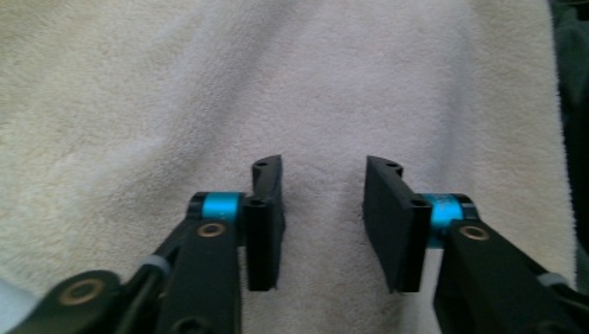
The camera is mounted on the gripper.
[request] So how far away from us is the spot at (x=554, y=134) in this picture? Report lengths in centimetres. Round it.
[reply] 15 centimetres
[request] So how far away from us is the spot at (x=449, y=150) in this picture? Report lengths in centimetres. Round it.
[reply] 14 centimetres
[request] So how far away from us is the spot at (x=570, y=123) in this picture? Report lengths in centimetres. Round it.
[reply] 22 centimetres
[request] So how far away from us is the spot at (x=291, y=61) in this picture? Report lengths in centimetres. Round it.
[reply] 16 centimetres
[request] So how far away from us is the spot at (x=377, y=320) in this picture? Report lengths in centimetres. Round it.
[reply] 10 centimetres
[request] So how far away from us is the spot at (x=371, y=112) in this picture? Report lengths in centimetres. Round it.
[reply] 14 centimetres
